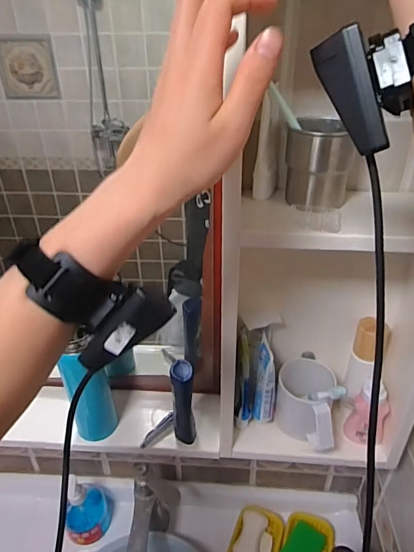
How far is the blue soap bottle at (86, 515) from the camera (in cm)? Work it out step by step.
Opposite edges: (73, 475), (74, 543)
Real size ≈ 12.8 cm
Size in the image = √((74 − 73)² + (543 − 475)²) = 68 px
Focal length ≈ 420 px
Distance from the camera = focal length × real size ÷ size in the image = 420 × 12.8 ÷ 68 = 79.1 cm
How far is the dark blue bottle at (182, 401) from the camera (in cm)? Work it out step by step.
Opposite edges: (181, 359), (185, 444)
Real size ≈ 11.8 cm
Size in the image = √((185 − 181)² + (444 − 359)²) = 85 px
Distance from the camera = focal length × real size ÷ size in the image = 420 × 11.8 ÷ 85 = 58.3 cm
